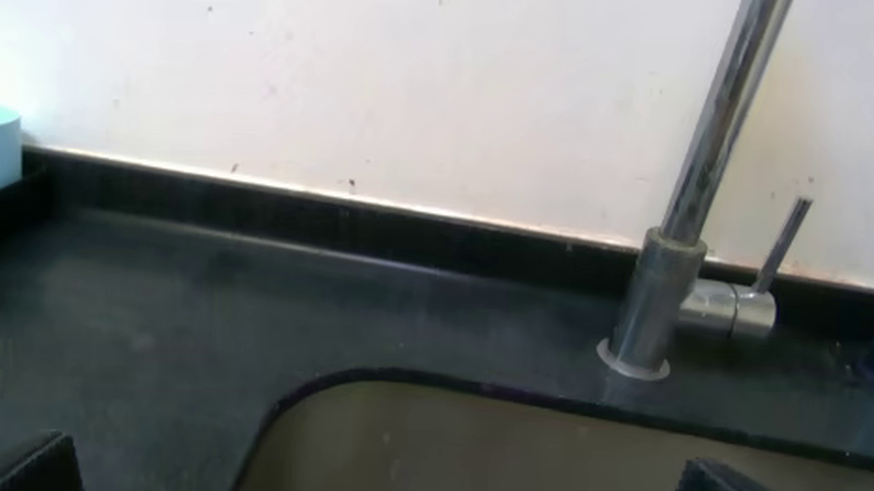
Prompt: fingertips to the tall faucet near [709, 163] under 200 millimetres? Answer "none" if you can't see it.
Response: Nope.

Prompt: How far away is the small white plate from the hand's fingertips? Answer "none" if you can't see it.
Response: none

